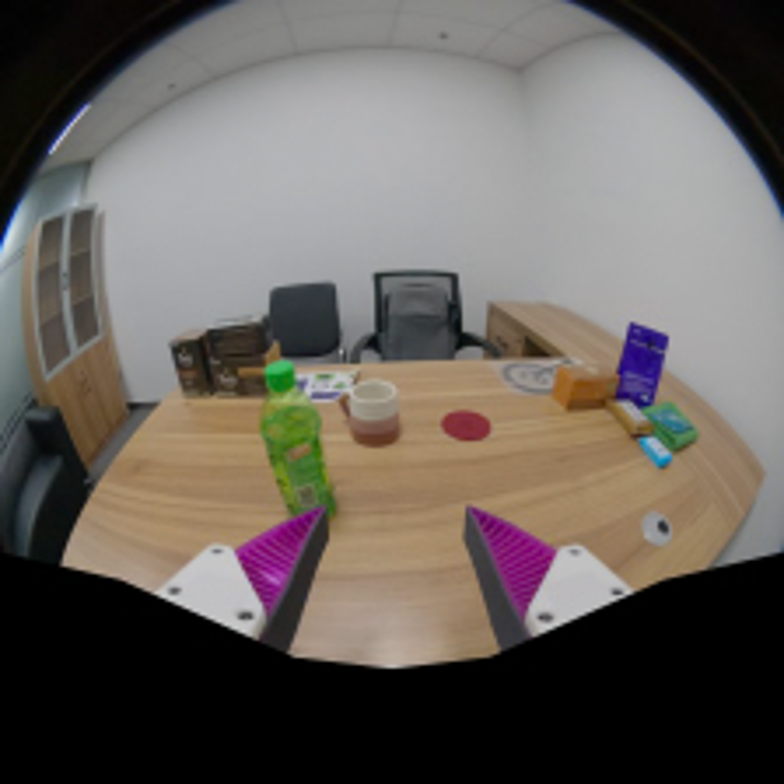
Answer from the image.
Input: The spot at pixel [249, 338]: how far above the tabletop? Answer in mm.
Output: about 138 mm
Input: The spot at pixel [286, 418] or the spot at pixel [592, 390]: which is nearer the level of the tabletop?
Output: the spot at pixel [592, 390]
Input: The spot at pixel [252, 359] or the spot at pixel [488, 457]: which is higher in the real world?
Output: the spot at pixel [252, 359]
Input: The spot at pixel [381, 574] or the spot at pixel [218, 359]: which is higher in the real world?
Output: the spot at pixel [218, 359]
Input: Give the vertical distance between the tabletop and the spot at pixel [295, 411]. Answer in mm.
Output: about 163 mm
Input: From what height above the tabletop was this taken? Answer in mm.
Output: about 310 mm
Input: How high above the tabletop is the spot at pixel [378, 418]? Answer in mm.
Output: about 52 mm
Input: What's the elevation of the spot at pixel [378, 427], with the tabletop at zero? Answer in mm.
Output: about 36 mm
